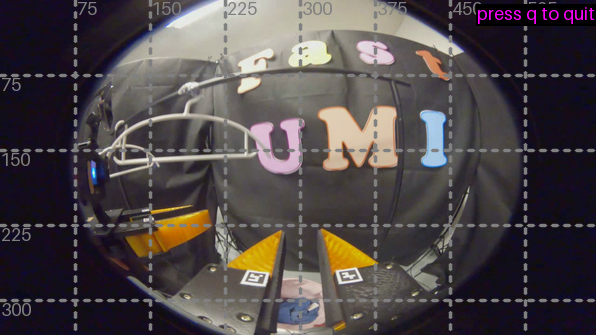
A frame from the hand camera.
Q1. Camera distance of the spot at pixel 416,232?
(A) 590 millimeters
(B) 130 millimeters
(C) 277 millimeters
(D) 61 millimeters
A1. A

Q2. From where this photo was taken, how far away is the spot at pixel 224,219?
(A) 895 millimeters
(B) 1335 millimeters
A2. A

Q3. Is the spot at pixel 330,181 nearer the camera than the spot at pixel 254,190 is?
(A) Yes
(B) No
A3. A

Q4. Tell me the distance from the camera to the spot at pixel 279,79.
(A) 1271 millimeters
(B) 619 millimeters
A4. B

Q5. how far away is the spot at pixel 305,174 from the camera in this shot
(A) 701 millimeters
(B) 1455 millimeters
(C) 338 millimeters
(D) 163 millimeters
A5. A

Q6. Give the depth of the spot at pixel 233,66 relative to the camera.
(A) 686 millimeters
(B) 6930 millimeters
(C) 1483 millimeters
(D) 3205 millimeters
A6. A

